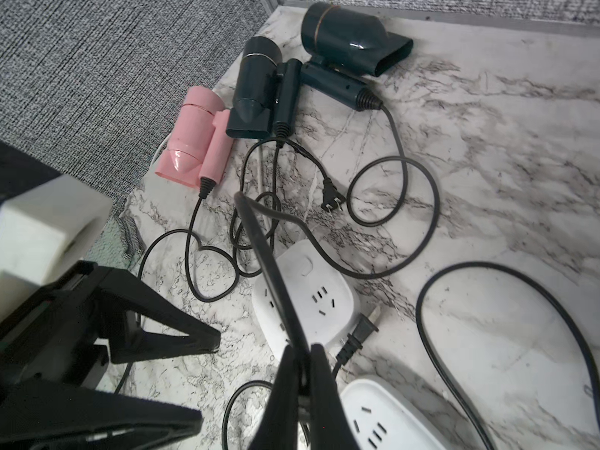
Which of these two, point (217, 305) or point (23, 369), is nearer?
point (23, 369)

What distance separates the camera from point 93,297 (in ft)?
0.498

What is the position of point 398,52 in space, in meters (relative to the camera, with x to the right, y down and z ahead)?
(0.124, -0.202, 0.307)

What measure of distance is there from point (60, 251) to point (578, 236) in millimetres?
329

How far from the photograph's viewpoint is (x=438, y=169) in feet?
0.874

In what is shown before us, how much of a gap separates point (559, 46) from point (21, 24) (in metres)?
0.735

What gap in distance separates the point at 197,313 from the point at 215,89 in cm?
43.2

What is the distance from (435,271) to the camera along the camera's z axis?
0.773 feet

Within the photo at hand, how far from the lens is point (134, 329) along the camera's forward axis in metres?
0.163

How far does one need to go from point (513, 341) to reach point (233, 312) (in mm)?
283

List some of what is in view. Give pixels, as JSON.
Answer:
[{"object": "black cord", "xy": [268, 257]}]

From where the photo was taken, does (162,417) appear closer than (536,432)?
Yes

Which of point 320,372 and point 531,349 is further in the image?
point 531,349

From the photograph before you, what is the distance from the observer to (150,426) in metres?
0.122

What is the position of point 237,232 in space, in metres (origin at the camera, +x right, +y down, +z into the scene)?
(-0.089, 0.009, 0.361)

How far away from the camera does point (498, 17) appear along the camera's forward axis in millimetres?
296

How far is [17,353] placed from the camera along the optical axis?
114mm

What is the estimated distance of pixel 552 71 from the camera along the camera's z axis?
248 millimetres
